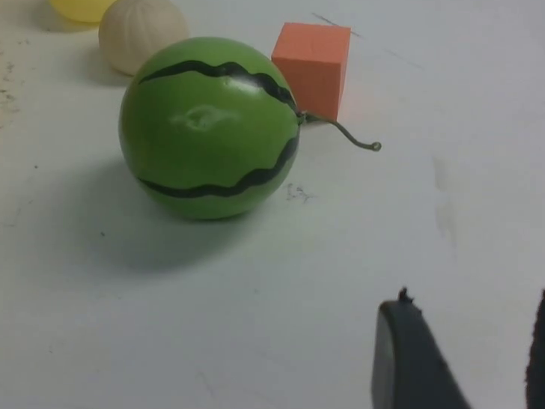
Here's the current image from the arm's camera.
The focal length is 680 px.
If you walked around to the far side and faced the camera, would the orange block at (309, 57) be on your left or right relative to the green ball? Left.
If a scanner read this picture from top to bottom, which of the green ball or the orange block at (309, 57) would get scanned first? The orange block.
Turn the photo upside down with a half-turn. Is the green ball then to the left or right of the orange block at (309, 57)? Right.
